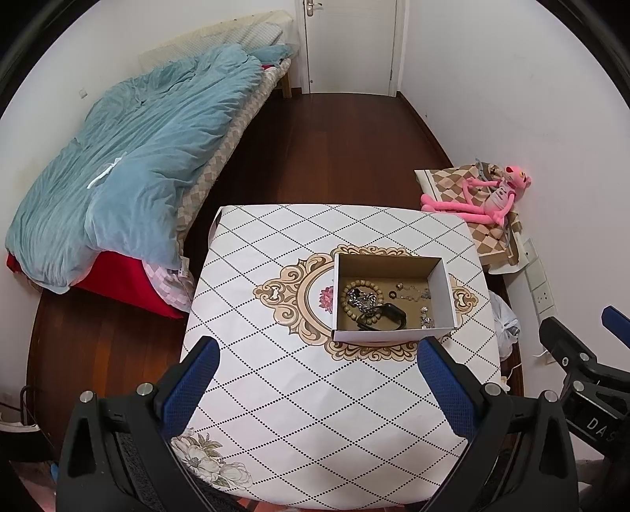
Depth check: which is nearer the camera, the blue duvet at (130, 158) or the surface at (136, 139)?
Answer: blue duvet at (130, 158)
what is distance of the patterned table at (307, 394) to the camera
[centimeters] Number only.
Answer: 32.2
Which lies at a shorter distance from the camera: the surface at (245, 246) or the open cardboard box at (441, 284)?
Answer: open cardboard box at (441, 284)
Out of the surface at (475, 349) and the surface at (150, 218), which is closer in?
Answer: surface at (475, 349)
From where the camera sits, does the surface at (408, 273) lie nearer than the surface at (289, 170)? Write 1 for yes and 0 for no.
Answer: 1
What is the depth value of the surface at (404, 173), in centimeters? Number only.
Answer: 123.0
